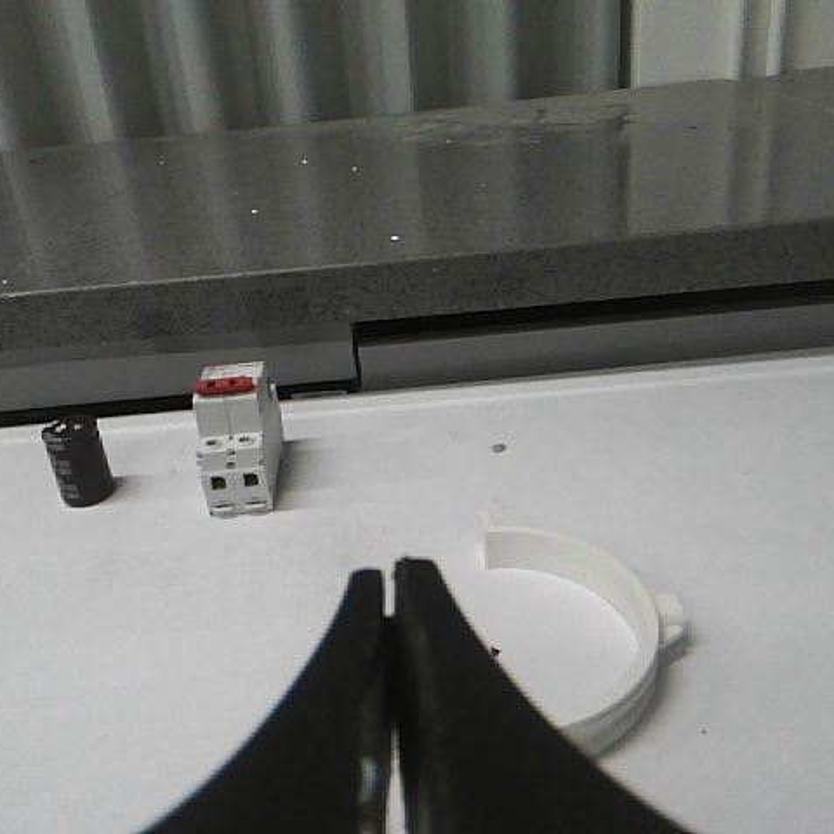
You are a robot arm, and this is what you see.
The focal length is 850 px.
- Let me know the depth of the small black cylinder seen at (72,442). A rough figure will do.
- Looks like 48 cm.
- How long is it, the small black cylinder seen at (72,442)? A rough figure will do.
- Looks like 5 cm.
